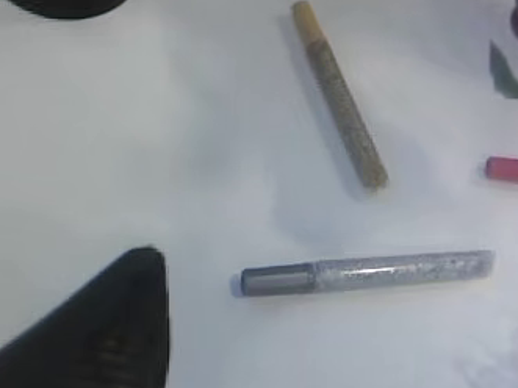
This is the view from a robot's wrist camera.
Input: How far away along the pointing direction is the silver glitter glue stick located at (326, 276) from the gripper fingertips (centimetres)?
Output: 21.1 centimetres
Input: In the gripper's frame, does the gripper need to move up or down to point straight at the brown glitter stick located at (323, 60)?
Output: Down
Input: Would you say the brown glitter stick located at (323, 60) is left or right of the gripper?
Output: Left
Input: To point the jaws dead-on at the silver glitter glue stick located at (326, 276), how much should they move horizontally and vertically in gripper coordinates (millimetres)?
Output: 25 millimetres left, then 139 millimetres down
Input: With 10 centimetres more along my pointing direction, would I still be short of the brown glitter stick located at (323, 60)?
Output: Yep
